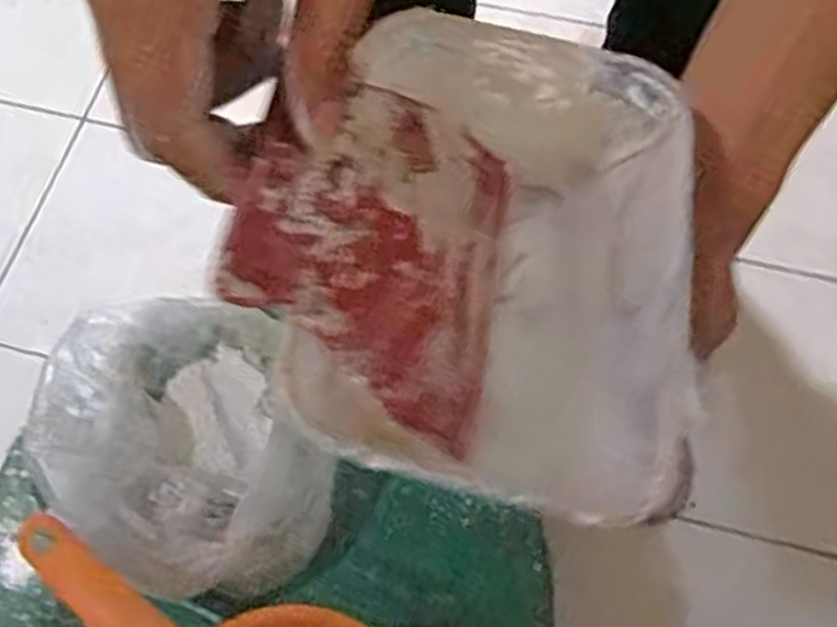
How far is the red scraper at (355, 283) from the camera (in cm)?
27.1
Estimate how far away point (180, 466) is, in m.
0.506
